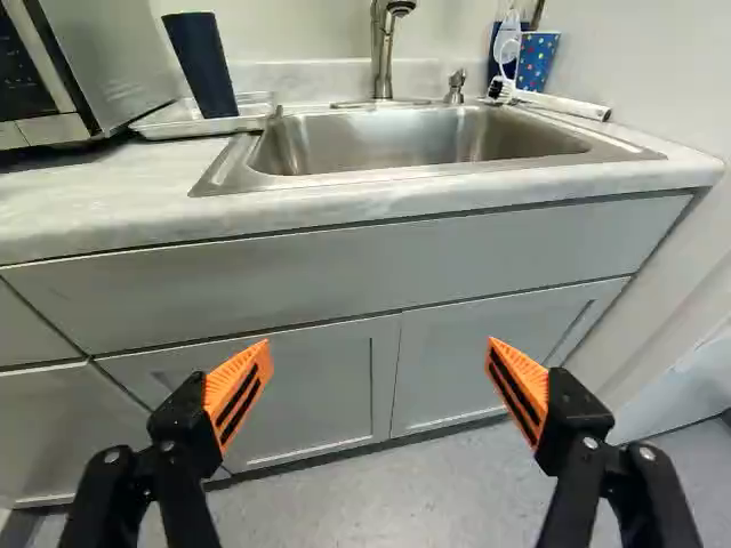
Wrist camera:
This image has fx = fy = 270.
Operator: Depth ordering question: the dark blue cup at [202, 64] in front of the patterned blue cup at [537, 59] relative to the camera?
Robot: Yes.
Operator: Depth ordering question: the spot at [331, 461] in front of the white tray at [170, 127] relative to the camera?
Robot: No.
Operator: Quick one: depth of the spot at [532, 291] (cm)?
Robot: 49.9 cm.
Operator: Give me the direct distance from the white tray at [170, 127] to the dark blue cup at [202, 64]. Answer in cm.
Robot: 15.4 cm.
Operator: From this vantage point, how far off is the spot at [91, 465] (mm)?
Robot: 96 mm.
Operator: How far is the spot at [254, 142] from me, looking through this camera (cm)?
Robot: 46.7 cm.
